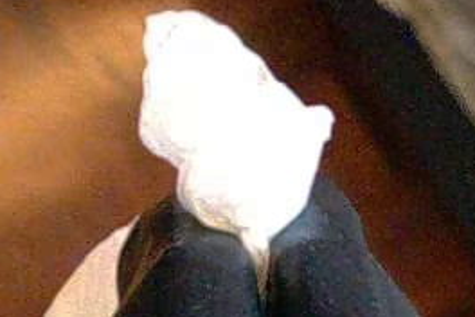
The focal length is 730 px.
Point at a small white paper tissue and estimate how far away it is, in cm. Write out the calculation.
Position in the image: (241, 141)
Endpoints: (146, 69), (307, 200)
Size in pixels = √((307 − 146)² + (200 − 69)²) = 208 px
Physical size ≈ 2.5 cm
Distance from the camera = focal length × physical size ÷ size in pixels = 730 × 2.5 ÷ 208 = 8.8 cm
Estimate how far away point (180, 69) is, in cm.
8.8
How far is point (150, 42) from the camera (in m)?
0.092
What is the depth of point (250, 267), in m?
0.076
